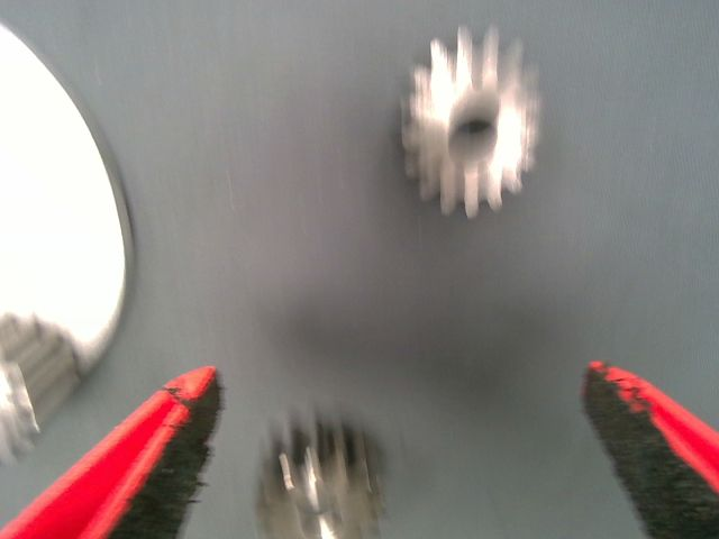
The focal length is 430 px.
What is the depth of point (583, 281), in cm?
17.9
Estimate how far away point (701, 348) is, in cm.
19.2
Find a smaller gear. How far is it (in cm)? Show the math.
Location: (318, 482)
Edges: (261, 480), (378, 480)
Apparent size = 378 - 261 = 117 px
Actual size ≈ 5.2 cm
Depth = focal length * actual size / apparent size = 430 * 5.2 / 117 = 19.1 cm
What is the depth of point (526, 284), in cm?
17.7
